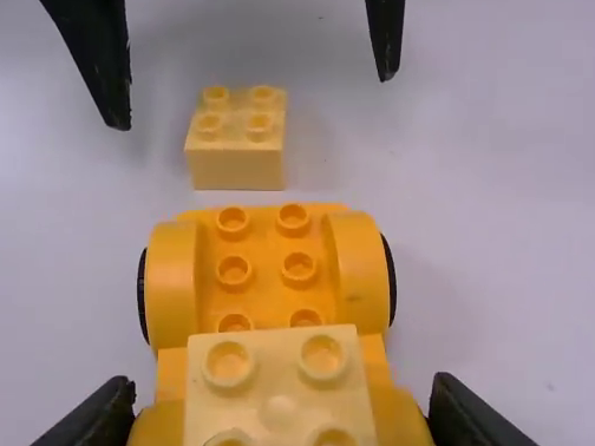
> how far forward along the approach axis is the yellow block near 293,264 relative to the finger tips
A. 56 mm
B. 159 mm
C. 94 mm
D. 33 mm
D
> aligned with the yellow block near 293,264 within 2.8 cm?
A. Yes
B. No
A
